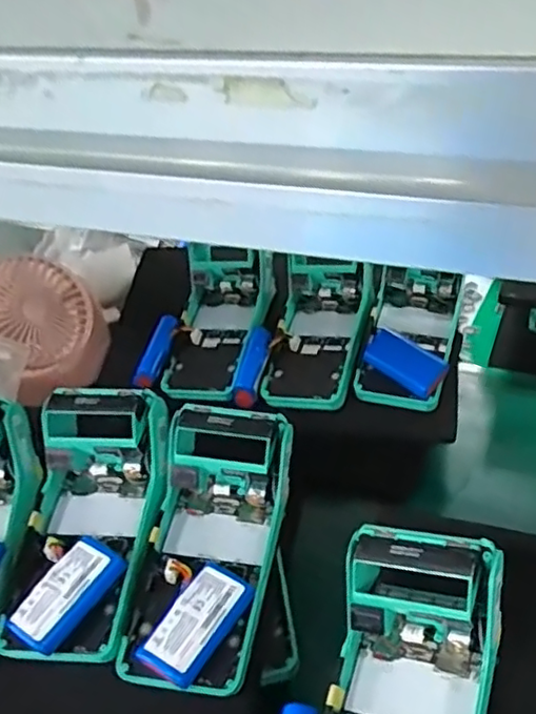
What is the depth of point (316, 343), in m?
0.58
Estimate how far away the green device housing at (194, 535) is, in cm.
41.2
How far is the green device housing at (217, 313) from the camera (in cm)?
64.2
